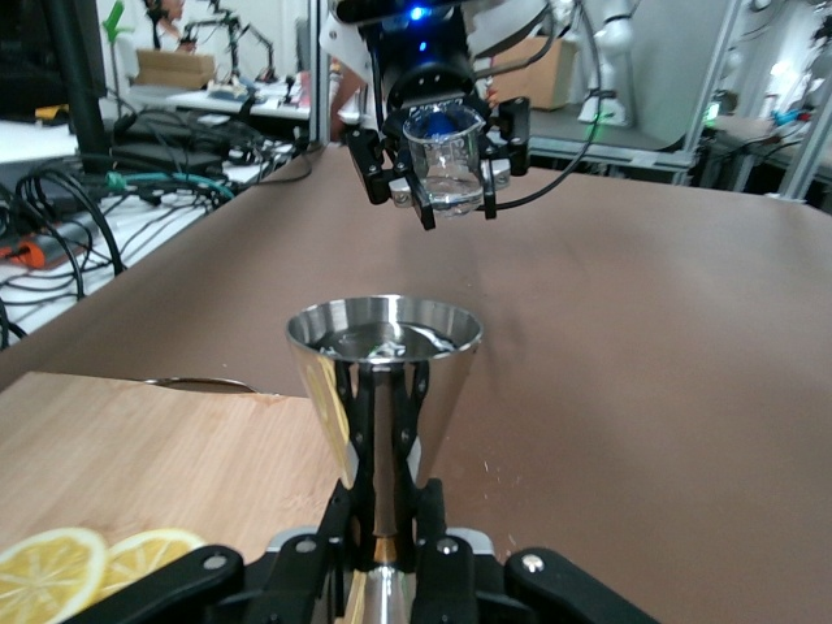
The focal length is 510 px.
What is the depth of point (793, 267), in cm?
77.7
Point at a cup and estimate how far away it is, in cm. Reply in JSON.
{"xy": [440, 130], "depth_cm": 32.7}
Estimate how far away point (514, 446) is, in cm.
36.1
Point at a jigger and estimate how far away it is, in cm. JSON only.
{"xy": [382, 363], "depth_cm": 10.5}
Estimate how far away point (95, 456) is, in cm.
29.2
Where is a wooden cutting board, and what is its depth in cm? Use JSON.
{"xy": [117, 458], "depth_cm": 29.3}
